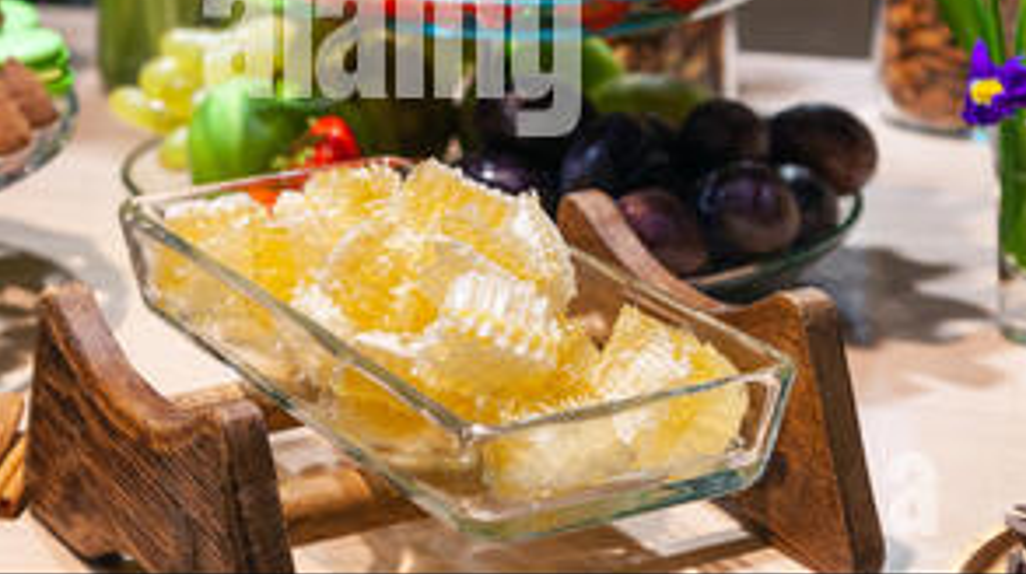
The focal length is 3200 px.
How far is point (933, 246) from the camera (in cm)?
140.3
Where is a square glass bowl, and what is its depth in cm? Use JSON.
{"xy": [442, 432], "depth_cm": 97.6}
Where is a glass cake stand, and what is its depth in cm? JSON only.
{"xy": [467, 1], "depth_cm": 123.7}
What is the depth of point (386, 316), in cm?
102.3
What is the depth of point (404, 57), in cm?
136.5
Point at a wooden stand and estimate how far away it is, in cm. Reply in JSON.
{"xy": [257, 516], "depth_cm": 99.2}
